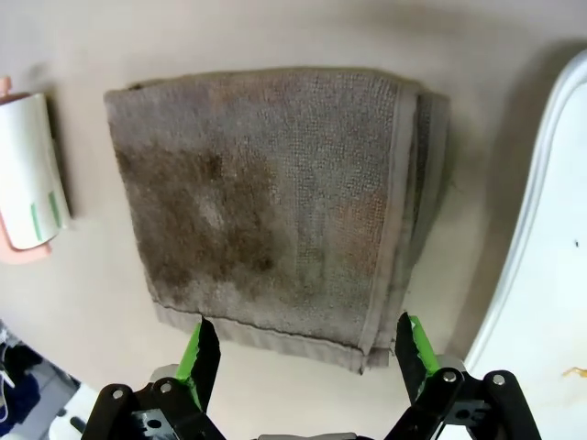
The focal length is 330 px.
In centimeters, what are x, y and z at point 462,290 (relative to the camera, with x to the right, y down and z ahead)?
(8.7, 3.3, 15.6)

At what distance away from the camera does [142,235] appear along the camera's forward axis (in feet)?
0.643

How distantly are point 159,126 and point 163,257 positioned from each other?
8.4 cm

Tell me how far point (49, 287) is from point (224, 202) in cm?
28.8

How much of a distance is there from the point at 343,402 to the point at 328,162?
0.603ft

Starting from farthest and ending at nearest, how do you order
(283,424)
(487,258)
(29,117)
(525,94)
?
(283,424), (29,117), (487,258), (525,94)

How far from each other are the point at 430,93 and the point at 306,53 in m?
0.054

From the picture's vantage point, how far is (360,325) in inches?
6.93

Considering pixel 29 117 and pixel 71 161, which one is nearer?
pixel 29 117

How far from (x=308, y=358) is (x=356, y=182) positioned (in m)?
0.130

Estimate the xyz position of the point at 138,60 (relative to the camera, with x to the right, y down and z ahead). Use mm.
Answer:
(-84, -90, 152)

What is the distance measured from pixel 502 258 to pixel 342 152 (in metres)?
0.094

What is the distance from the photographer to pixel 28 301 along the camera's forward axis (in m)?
0.351

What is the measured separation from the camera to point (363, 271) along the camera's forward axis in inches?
6.41

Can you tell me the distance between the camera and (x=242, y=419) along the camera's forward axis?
289mm

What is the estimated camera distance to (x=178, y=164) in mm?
162

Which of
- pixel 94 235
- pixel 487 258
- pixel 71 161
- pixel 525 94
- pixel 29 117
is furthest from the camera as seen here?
pixel 94 235

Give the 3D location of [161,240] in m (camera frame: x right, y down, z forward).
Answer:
(-0.080, 0.008, 0.192)

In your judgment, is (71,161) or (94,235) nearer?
(71,161)

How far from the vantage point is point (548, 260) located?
133 millimetres

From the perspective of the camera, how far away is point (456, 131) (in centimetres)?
12.5

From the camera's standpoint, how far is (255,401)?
0.263 metres

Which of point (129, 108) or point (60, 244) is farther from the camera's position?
point (60, 244)
